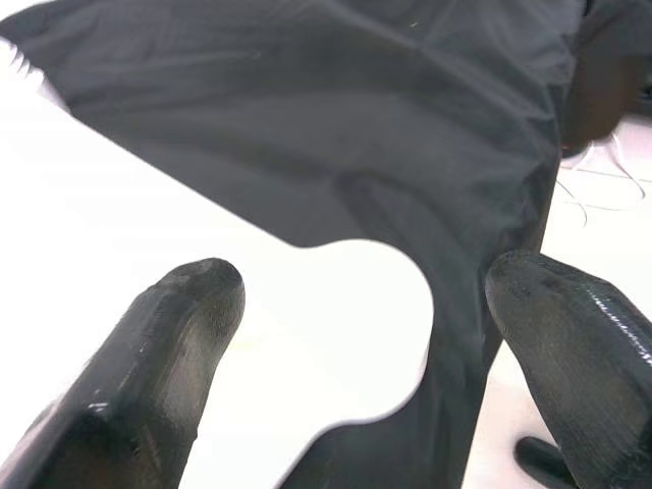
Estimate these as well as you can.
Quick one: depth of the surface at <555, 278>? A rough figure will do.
8 centimetres

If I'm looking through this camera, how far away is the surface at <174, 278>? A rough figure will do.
8 centimetres

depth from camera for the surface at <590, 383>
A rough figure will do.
7 centimetres

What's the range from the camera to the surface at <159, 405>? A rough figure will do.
6 centimetres

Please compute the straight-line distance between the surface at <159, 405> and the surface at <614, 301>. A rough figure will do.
8 centimetres

